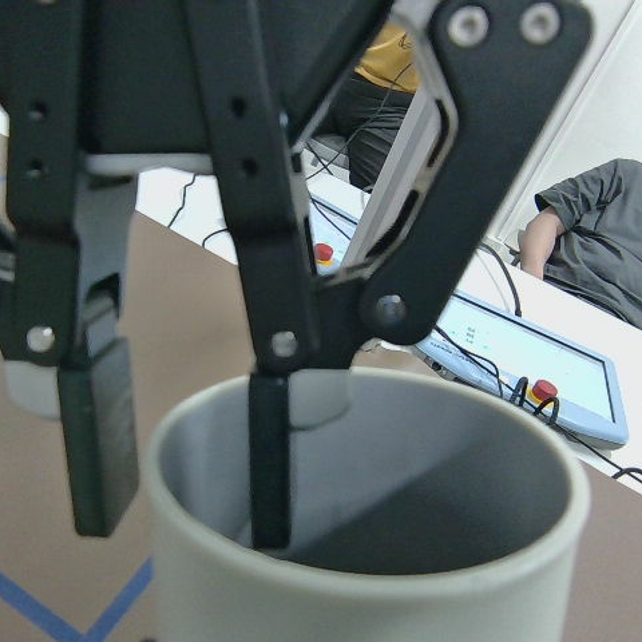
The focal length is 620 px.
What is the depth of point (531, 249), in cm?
166.3
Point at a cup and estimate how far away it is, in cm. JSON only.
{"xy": [440, 502], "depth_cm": 16.1}
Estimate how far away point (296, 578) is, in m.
0.097
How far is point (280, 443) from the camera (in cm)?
11.4
